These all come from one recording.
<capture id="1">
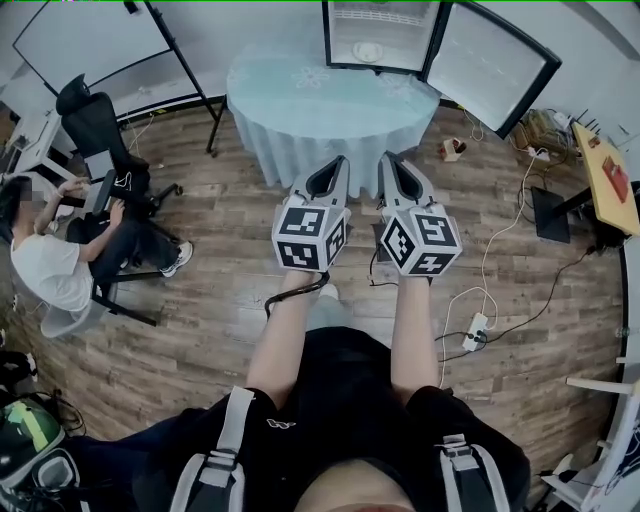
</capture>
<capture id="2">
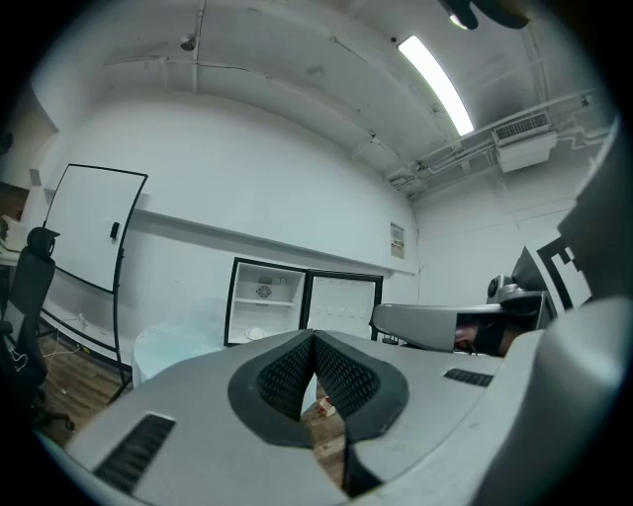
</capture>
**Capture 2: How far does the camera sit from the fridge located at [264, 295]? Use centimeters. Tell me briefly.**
About 93 cm.

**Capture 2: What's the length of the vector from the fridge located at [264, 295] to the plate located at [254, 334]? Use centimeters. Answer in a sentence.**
They're about 26 cm apart.

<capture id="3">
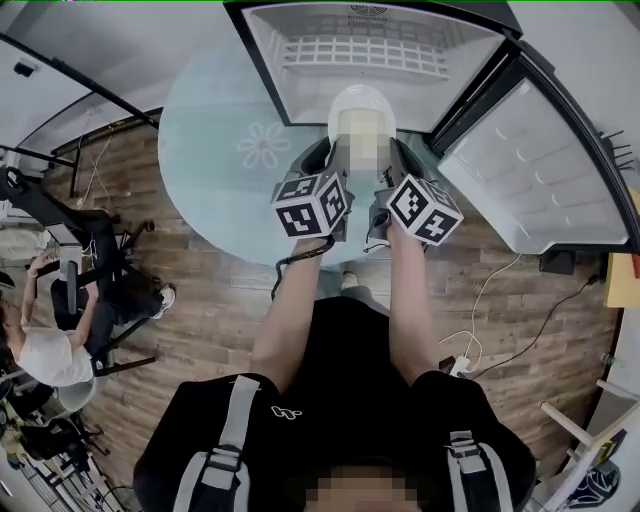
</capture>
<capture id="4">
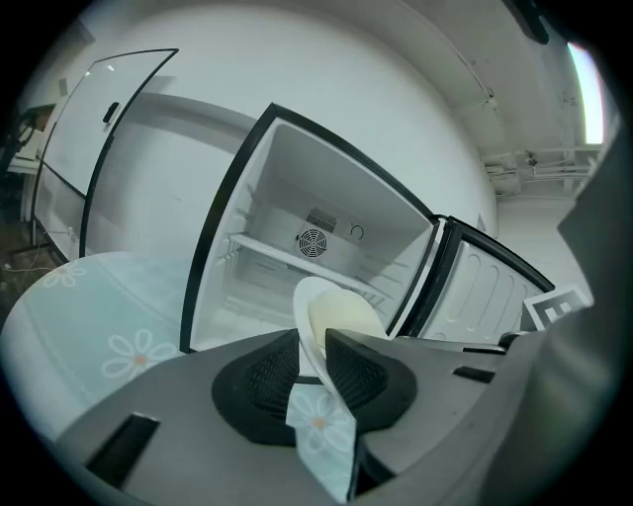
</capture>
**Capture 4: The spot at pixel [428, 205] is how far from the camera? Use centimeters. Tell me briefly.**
Depth: 88 cm.

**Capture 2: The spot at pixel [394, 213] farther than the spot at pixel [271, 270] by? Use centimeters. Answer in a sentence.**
The spot at pixel [394, 213] sits 152 cm further back.

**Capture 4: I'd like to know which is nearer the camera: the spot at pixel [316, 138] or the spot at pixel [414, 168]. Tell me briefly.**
Going with the spot at pixel [316, 138].

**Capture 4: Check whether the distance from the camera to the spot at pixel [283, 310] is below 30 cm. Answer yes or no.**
No.

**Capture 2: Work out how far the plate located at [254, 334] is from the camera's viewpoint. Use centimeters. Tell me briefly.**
74 cm or so.

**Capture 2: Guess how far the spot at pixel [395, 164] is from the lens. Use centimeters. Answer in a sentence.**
The camera is 204 cm from the spot at pixel [395, 164].

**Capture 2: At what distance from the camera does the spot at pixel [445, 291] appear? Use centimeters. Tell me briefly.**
Somewhere near 196 cm.

